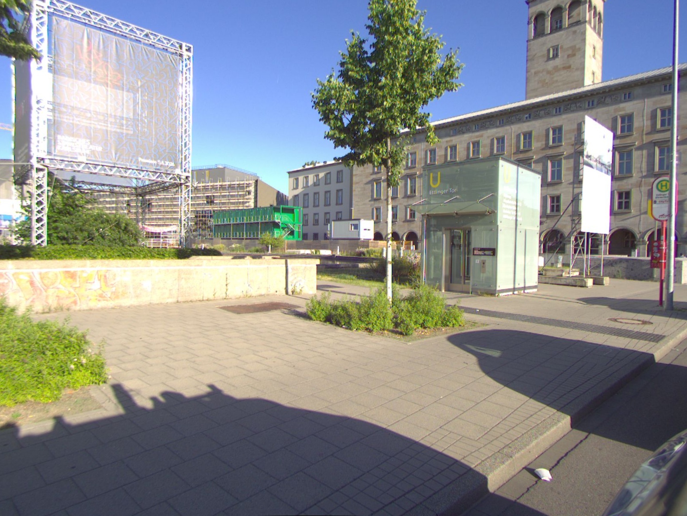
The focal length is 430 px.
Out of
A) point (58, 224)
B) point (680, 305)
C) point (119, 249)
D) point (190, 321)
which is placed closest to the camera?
point (190, 321)

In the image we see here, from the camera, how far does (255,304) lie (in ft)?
30.7

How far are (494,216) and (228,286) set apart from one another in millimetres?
8531

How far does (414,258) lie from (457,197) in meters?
6.88

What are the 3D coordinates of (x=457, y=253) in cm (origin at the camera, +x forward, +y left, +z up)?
(1576, -410, 14)

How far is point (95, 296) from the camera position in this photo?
315 inches

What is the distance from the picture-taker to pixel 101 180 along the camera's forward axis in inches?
729

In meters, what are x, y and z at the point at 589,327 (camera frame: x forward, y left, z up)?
(8.29, -4.55, -1.24)

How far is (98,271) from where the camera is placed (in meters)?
8.05

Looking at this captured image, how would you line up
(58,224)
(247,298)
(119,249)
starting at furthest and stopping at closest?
(58,224), (119,249), (247,298)

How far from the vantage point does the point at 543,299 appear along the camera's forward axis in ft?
42.4

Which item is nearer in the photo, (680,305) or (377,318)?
(377,318)

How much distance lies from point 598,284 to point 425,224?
9.03m

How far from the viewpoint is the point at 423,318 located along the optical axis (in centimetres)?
768

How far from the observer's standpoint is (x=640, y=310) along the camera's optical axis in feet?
35.8

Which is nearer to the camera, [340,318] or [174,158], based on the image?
[340,318]

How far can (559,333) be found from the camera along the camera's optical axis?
772 centimetres

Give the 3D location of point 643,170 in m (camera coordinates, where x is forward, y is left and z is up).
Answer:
(48.95, -32.61, 9.26)

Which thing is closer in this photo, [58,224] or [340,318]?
[340,318]

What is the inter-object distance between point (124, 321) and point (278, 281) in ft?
15.6

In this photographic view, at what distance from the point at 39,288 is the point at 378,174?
69778 mm

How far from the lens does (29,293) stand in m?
7.20

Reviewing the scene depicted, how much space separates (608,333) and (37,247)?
1416 centimetres
